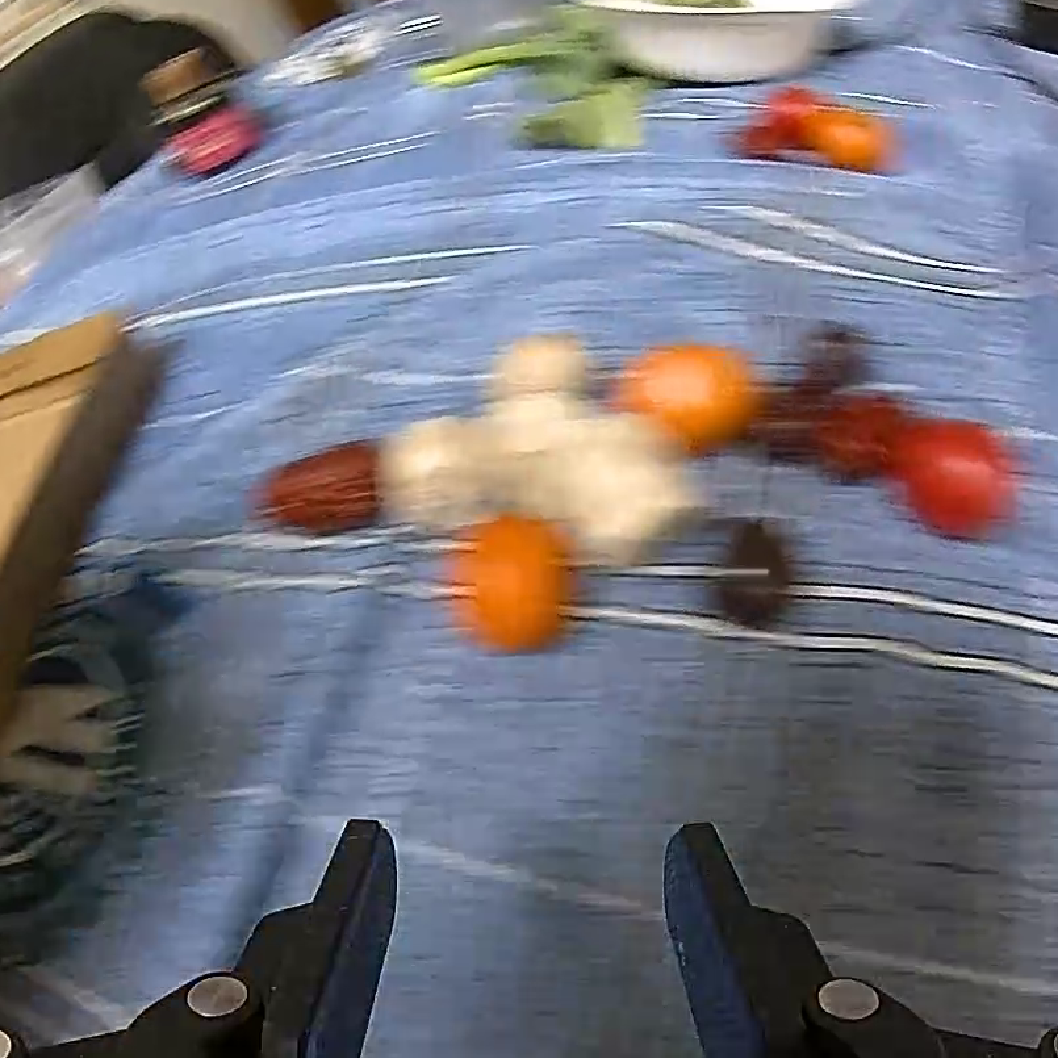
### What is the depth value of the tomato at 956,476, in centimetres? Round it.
17 centimetres.

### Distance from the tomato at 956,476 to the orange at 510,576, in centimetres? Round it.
11 centimetres.

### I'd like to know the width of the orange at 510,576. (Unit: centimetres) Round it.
3 centimetres.

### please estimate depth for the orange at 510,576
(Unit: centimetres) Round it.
19 centimetres.

